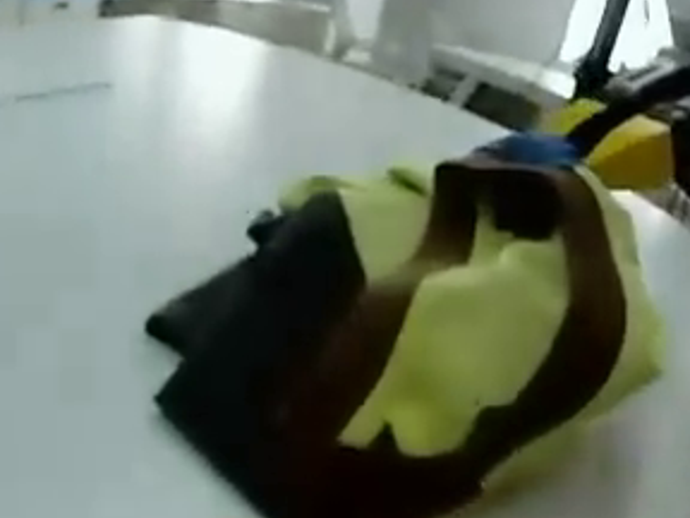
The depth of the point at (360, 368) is 13.9 centimeters.
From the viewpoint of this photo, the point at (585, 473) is 16.7 centimeters away.
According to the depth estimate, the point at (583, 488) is 15.9 centimeters from the camera.
